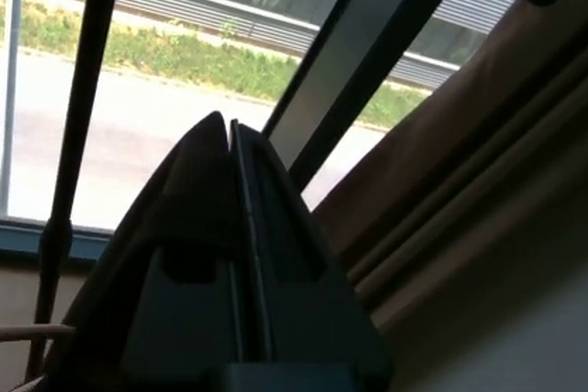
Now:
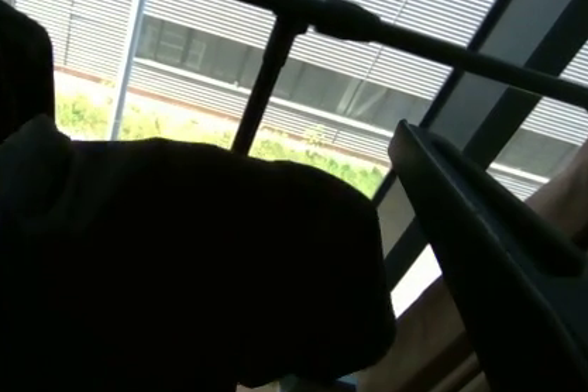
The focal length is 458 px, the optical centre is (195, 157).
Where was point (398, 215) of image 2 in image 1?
[316, 114]
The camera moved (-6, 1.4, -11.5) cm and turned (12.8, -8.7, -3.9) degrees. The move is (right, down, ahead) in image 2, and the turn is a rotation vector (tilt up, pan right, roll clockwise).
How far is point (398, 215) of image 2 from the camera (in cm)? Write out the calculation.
Match in image 1: (316, 114)
Lens distortion: small
Without the rotation = (316, 114) rotated by (-12.8, 8.7, 3.9) degrees = (395, 229)
Disparity in y = 229 - 215 = 14 px
Pixels from centre = 229 - 157 = 72 px
Depth = (focal length * move down - pixels from centre * move ahead) / disparity = (458 * 1.4 - 72 * (-11.5)) / 14 = (641.2 - (-828)) / 14 = 1469.2 / 14 = 104.9 cm
